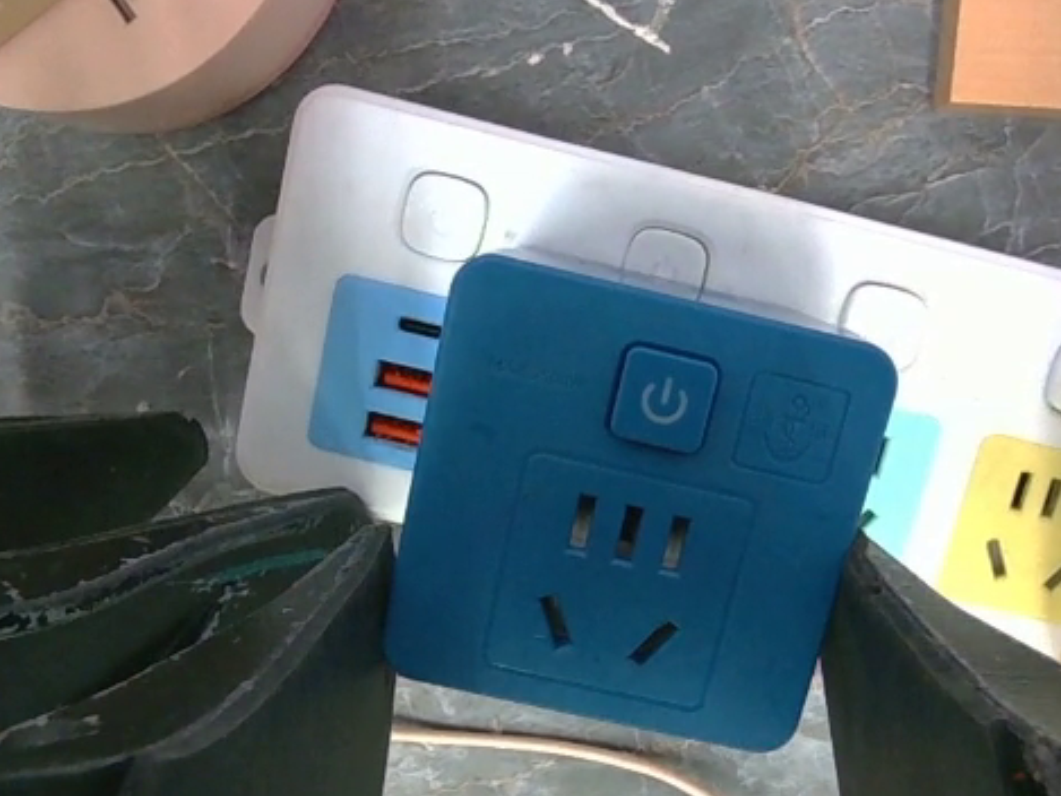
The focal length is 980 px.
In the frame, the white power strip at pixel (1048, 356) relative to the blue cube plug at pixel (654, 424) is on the right.
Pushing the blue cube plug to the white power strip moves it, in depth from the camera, farther
